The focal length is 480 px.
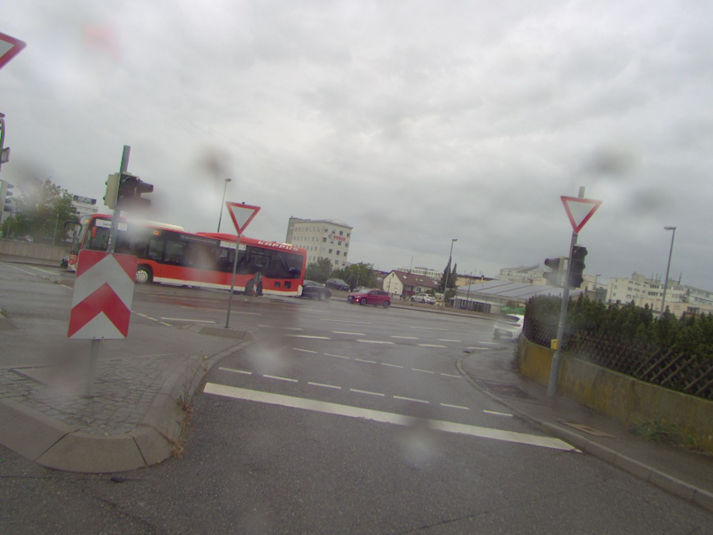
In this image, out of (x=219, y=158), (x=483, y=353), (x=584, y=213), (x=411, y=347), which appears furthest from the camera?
(x=483, y=353)

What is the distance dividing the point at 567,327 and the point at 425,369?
3.35m

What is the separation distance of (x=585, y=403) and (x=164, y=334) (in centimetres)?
859

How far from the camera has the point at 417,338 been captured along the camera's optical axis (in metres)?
19.3

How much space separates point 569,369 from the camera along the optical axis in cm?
1018

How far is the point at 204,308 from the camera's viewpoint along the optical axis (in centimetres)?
449

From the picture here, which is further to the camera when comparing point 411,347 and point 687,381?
point 411,347

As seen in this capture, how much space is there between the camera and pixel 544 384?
11.3 metres

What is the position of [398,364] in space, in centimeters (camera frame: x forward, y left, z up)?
(1131, -101, -223)

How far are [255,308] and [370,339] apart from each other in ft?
22.6

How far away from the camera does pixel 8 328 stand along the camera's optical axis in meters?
7.76

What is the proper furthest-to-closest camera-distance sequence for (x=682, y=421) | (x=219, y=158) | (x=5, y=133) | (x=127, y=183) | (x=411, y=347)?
(x=411, y=347)
(x=219, y=158)
(x=127, y=183)
(x=682, y=421)
(x=5, y=133)

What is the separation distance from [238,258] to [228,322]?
12504mm

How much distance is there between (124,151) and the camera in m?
8.31

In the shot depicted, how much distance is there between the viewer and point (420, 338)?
19.2 metres

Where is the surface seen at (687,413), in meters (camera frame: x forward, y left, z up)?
(6.95, -4.87, -2.07)

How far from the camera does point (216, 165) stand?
435 inches

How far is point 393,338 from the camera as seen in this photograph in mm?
17660

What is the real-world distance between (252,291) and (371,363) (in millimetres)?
14982

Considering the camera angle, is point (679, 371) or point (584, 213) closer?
point (679, 371)

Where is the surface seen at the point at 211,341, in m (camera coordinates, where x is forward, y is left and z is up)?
(9.83, 3.00, -1.47)

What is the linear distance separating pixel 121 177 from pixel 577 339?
950cm

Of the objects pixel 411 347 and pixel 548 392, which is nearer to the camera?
pixel 548 392
